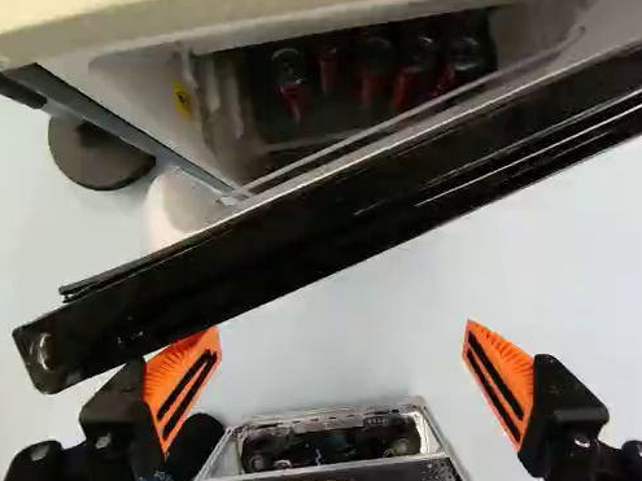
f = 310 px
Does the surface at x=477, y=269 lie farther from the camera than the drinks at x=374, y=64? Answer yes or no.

yes

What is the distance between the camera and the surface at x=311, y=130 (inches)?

19.9 in

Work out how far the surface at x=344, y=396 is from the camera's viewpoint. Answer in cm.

89.7 cm

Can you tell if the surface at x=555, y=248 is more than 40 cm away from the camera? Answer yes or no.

yes

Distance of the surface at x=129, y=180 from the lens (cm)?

89.4 cm

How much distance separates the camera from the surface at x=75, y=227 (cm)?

97.5 cm

